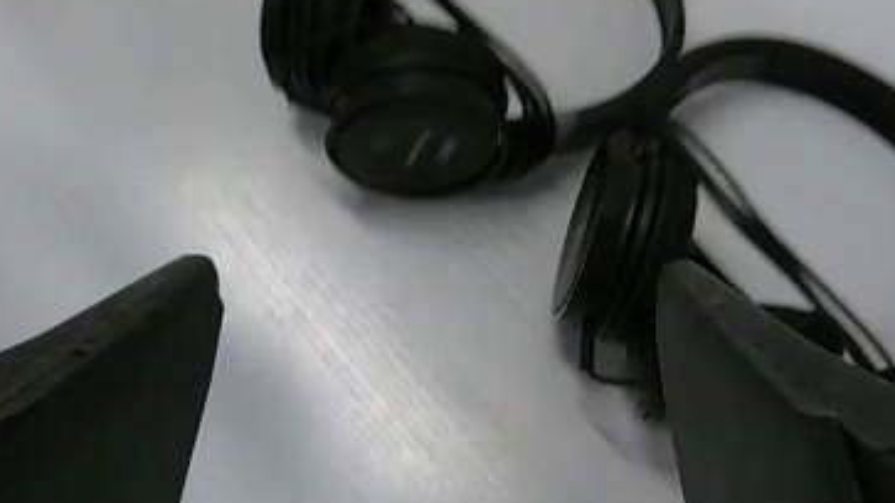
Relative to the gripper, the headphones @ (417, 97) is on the left.
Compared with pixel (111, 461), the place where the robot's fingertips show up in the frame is higher.
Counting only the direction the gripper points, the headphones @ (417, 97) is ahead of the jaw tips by 144 mm.
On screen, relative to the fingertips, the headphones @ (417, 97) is higher.
